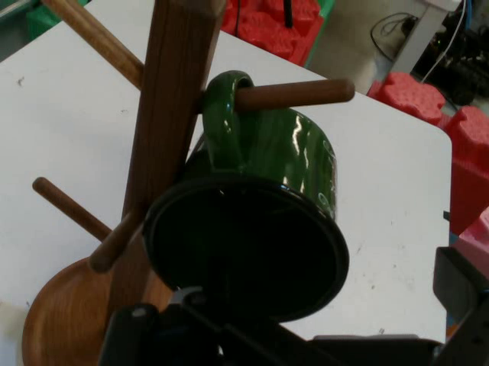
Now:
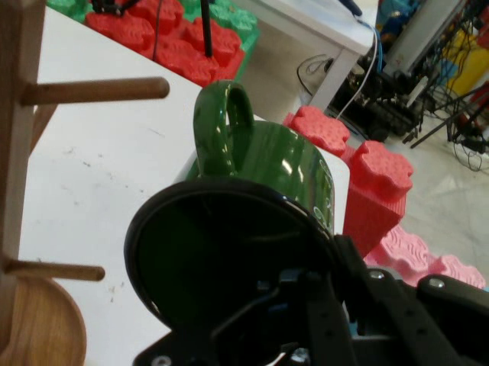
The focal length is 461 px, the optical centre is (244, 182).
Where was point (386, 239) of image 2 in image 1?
[485, 212]
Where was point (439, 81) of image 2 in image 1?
out of view
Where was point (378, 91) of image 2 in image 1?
[462, 50]
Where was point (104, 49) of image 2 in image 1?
hidden
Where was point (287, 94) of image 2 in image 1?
[362, 59]
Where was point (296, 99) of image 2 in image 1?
[371, 64]
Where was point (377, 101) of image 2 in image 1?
[461, 61]
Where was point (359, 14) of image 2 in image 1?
out of view
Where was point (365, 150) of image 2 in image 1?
[463, 117]
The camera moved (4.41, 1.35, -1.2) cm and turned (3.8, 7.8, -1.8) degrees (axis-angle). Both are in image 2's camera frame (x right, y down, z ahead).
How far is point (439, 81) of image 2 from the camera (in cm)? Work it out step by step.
In image 1: out of view, so can't triangulate
Estimated depth ≈ 250.0 cm
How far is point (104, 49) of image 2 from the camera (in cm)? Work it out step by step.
In image 1: hidden, so can't triangulate
Estimated depth ≈ 75.9 cm
